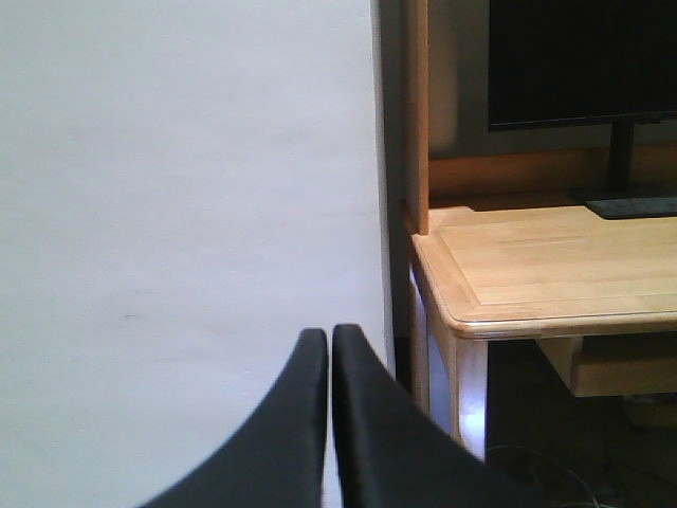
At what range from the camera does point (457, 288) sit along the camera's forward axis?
0.667 metres

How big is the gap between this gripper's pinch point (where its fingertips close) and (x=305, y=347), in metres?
0.012

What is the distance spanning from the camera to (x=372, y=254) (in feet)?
2.861

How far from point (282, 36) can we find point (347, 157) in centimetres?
20.0

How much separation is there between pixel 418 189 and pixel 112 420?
0.708m

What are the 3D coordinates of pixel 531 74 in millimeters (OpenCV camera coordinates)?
(332, -256, 861)

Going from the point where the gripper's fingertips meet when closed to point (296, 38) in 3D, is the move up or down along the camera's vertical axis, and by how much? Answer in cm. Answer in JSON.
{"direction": "up", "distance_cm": 31.1}

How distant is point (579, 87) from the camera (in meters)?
0.869

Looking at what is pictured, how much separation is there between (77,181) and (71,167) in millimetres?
23

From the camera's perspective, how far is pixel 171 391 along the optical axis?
0.968 meters

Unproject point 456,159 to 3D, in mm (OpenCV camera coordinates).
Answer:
(257, -144, 1050)

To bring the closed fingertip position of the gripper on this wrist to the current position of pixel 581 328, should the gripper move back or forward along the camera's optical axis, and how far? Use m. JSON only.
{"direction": "forward", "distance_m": 0.456}

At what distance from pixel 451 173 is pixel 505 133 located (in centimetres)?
13.9

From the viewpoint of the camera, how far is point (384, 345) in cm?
92.2

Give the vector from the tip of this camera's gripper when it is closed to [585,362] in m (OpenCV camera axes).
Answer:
(0.297, 0.121, 0.491)

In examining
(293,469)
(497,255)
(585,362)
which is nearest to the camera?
(293,469)

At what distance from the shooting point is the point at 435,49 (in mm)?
1031

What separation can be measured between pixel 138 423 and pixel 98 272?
0.311 meters

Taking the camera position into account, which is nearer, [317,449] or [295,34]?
[317,449]

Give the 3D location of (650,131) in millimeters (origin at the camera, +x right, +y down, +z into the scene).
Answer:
(621, -193, 1023)

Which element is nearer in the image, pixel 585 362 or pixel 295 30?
pixel 585 362

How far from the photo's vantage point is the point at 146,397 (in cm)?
97.3

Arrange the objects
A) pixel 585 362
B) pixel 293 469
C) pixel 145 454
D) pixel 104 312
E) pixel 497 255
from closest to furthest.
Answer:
pixel 293 469
pixel 585 362
pixel 497 255
pixel 104 312
pixel 145 454

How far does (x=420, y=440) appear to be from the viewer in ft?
0.243

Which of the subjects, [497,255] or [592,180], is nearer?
[497,255]

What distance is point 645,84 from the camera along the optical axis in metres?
0.866

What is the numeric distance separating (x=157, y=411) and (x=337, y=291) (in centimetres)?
41.6
